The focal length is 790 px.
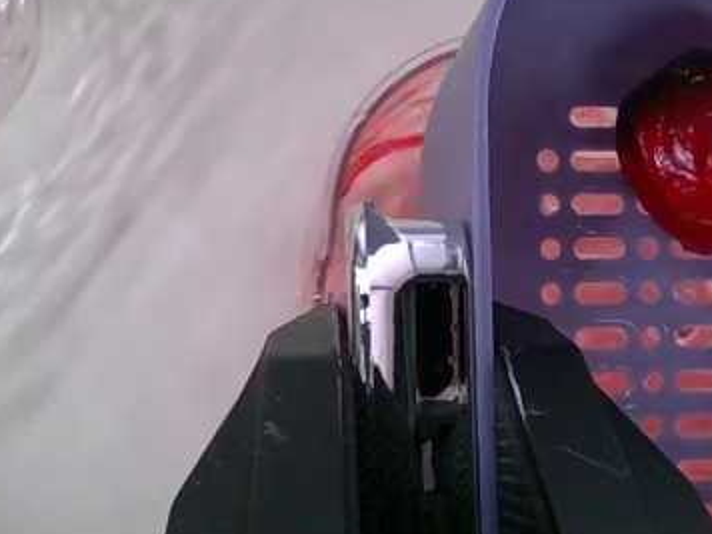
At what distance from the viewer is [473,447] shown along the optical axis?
0.071 meters

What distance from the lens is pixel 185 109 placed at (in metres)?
0.226

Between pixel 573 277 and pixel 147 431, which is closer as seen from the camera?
pixel 573 277

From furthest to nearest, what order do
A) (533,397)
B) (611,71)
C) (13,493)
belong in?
(13,493) → (611,71) → (533,397)

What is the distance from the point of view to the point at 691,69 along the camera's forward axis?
11.9 cm

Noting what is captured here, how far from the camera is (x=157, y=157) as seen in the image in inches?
8.77

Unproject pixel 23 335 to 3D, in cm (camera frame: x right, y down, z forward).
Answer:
(-9.1, 1.9, 21.1)

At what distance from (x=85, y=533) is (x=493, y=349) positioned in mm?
170

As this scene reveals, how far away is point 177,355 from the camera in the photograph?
0.218 meters

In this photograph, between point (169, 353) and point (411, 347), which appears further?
point (169, 353)

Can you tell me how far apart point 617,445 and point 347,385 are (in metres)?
0.024

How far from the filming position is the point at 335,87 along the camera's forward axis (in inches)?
9.24

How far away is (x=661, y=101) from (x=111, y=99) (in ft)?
0.515

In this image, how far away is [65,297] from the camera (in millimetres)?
214

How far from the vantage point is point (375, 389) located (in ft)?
0.236

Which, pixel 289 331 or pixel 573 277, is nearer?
pixel 289 331

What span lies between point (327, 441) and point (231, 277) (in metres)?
0.162

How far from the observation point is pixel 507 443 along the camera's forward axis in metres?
0.068

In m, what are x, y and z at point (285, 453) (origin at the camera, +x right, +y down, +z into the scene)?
(-0.006, 0.015, 0.064)

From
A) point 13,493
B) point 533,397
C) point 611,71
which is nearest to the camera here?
point 533,397

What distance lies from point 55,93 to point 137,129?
0.081ft

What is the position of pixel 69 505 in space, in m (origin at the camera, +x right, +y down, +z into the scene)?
(-0.077, 0.064, 0.208)

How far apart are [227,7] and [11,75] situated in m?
0.065
